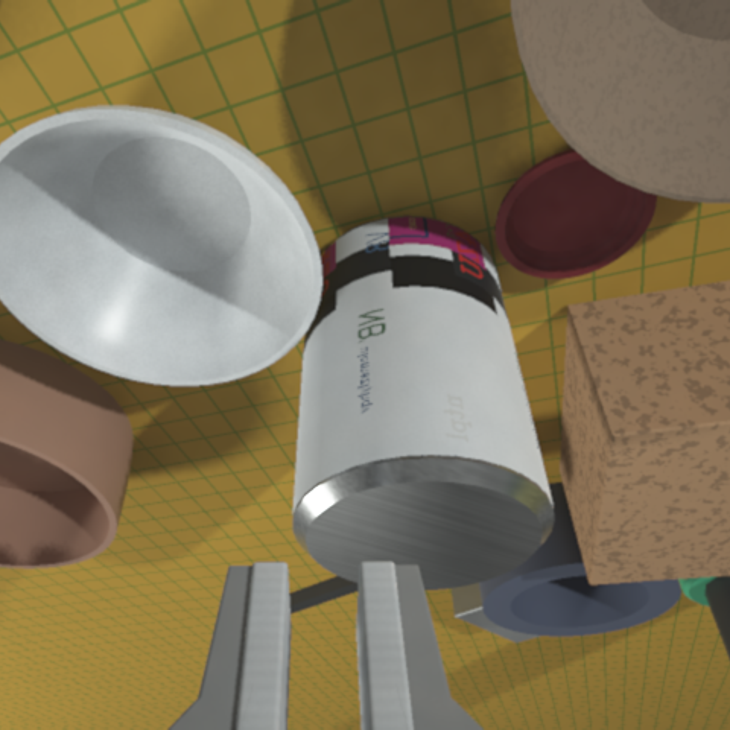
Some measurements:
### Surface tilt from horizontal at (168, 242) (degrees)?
0

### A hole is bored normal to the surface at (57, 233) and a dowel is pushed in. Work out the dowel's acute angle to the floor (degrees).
39

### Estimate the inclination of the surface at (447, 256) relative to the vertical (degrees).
0

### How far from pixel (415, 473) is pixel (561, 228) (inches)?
5

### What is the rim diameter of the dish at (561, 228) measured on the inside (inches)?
2

